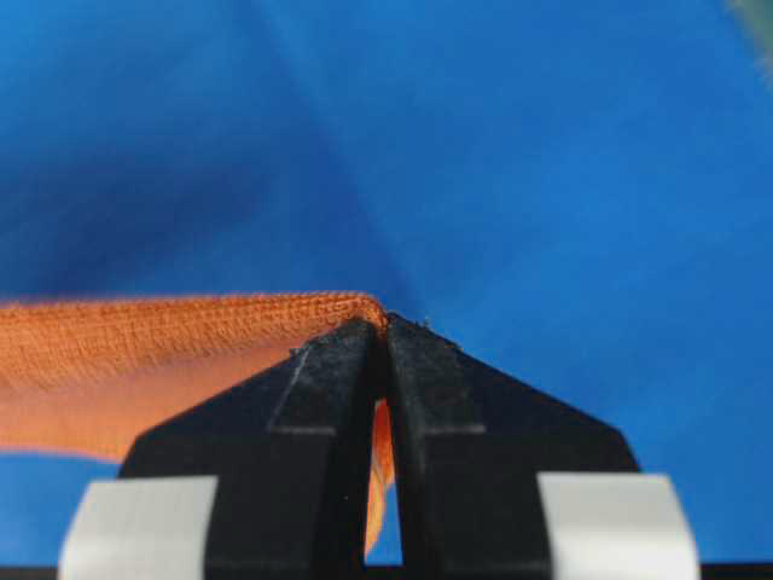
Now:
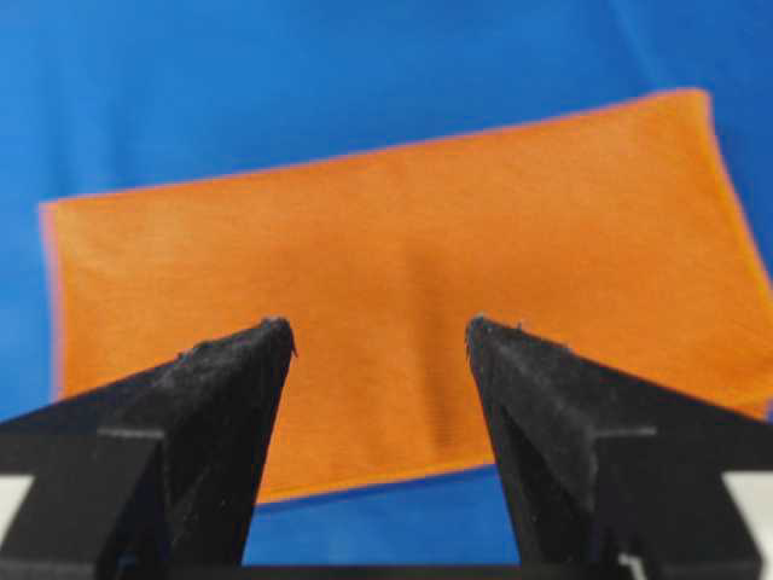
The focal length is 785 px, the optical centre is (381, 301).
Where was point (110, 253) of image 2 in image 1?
out of view
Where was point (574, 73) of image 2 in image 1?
[234, 146]
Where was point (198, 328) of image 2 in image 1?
out of view
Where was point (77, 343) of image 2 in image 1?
out of view
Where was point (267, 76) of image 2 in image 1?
out of view
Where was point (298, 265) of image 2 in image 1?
out of view
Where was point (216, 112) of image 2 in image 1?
out of view
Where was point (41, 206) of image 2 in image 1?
out of view
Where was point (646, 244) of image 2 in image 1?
hidden
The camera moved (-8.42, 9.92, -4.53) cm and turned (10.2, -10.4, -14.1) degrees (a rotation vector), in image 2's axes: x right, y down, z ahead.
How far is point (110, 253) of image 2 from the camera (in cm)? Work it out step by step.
Match in image 1: out of view, so can't triangulate
Depth ≈ 35.3 cm
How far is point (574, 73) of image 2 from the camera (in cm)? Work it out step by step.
Match in image 1: (234, 146)
Lens distortion: small
With the camera's turn undone = (234, 146) rotated by (-10.2, 10.4, 14.1) degrees = (402, 275)
Disparity in y = 275 - 73 = 202 px
Pixels from centre = 275 - 301 = -26 px
Depth = (focal length · move down - pixels from centre · move ahead) / disparity = (785 · 9.92 - (-26) · (-4.53)) / 202 = (7787.2 - 117.78) / 202 = 7669.42 / 202 = 38.0 cm
